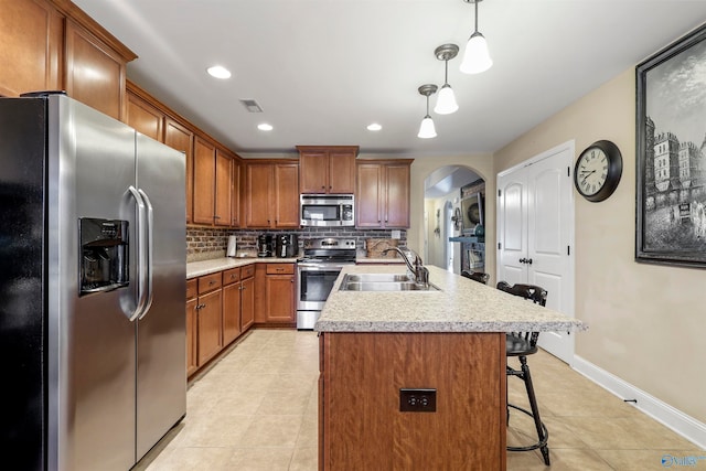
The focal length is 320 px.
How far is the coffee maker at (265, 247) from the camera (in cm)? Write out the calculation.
Endpoints: (265, 233), (265, 257)
Real span: about 33.4 cm
Apparent span = 257 - 233 = 24 px
Distance = focal length * real span / apparent span = 320 * 33.4 / 24 = 445.3 cm
